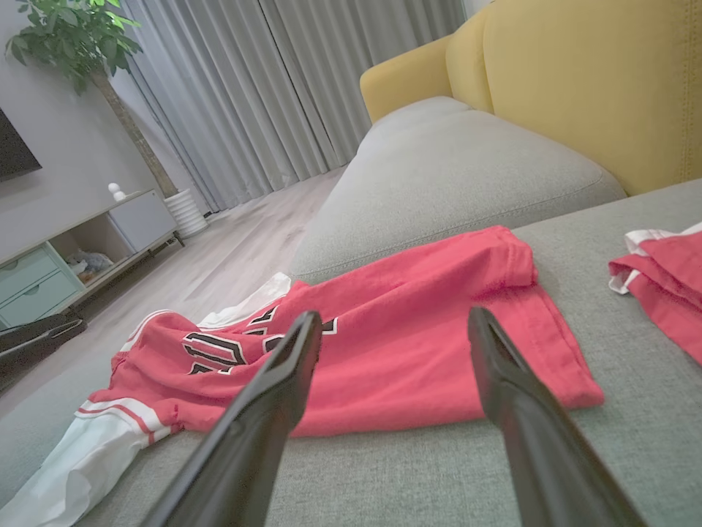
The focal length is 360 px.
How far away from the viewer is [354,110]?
3.499 meters

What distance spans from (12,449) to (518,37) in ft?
3.877

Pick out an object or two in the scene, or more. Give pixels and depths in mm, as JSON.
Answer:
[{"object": "jersey", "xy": [433, 292], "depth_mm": 254}]

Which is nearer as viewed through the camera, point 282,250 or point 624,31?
point 624,31

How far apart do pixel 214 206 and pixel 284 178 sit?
0.829 m

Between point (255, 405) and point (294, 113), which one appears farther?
point (294, 113)

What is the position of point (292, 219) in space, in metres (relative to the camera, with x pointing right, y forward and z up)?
(-0.382, 2.511, 0.291)

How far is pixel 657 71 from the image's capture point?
1.331 feet

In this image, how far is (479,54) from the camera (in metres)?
1.403

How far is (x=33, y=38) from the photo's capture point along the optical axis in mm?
2635

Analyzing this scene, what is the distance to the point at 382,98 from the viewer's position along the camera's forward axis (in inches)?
104.07

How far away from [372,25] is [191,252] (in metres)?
2.391

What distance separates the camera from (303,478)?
0.185 metres

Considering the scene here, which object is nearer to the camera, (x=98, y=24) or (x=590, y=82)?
(x=590, y=82)

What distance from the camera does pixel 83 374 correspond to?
489 mm

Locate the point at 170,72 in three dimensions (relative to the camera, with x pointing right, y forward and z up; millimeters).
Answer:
(-1610, 3532, 1715)

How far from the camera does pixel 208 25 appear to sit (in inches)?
131.12

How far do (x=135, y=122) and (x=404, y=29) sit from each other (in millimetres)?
2411
